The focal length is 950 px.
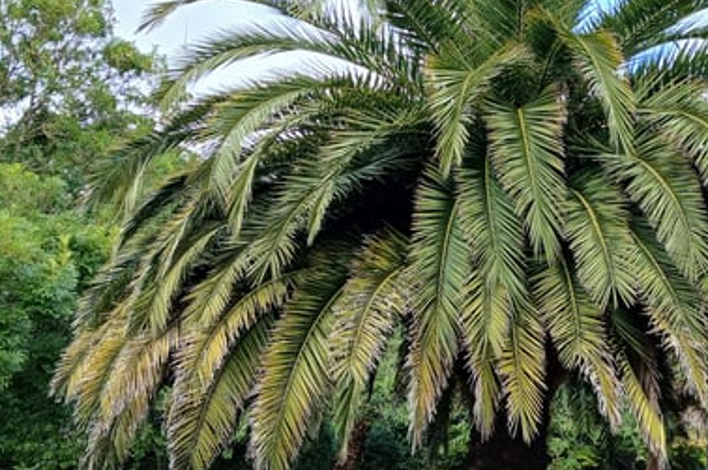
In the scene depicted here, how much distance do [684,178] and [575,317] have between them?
49.4 inches

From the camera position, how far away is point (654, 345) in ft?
22.6

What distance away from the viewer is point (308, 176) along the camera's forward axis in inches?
287

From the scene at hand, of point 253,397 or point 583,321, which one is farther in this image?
point 253,397

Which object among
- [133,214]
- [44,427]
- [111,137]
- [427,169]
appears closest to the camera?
[427,169]

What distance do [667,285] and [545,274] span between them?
0.84 m

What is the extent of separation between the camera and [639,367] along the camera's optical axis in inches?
264

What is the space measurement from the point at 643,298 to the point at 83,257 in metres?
12.2

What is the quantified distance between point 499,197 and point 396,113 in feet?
4.27

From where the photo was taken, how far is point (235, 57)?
7.70m

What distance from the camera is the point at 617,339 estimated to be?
6690 mm

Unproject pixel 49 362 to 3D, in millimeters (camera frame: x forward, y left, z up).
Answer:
(15945, 4905, -2078)

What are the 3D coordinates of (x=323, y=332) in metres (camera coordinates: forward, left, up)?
(6.86, 0.22, -0.70)

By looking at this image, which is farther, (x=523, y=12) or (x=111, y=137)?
(x=111, y=137)

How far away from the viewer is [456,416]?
16824 millimetres

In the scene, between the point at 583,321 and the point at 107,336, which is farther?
the point at 107,336

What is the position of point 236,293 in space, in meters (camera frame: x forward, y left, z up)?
(7.60, 0.91, -0.46)

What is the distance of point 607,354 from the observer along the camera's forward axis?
6.24 m

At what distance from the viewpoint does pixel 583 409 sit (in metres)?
11.2

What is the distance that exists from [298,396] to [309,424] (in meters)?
0.34

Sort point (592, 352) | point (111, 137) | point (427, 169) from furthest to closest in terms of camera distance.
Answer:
point (111, 137) > point (427, 169) > point (592, 352)

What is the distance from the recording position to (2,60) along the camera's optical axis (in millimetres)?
19695

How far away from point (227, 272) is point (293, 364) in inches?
36.6
